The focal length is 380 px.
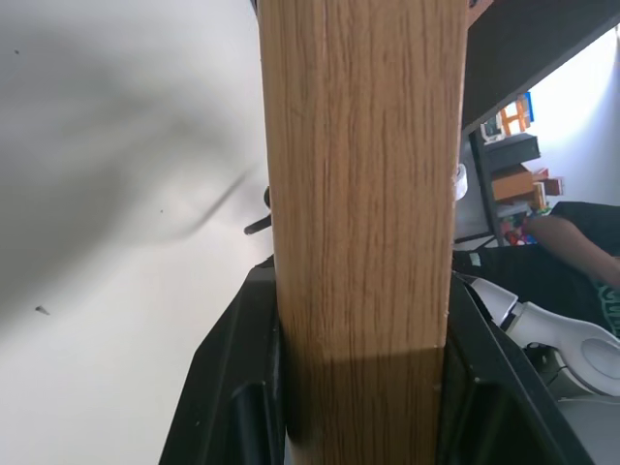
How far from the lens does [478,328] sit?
2.72 inches

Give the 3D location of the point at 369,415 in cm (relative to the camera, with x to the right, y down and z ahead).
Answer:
(1.1, 3.2, 6.8)

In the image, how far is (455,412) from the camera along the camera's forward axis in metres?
0.063

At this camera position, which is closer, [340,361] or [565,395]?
[340,361]

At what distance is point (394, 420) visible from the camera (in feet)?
0.225

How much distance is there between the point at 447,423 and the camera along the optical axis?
0.216 feet

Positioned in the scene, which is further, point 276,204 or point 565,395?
point 565,395

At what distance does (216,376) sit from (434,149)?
0.165ft

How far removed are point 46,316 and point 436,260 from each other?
0.176 meters

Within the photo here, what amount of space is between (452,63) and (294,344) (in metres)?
0.054

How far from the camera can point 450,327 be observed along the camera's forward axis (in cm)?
6.9

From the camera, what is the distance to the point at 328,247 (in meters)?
0.062

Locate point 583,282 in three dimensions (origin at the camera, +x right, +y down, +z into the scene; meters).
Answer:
(0.679, 0.117, 0.938)

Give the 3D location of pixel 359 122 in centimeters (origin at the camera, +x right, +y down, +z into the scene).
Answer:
(0.8, -1.8, 6.0)

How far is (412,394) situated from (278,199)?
0.042 meters

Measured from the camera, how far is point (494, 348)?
0.212 feet

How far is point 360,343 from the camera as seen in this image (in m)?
0.065

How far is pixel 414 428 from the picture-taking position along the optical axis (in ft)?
0.227

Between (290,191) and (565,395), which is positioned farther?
(565,395)
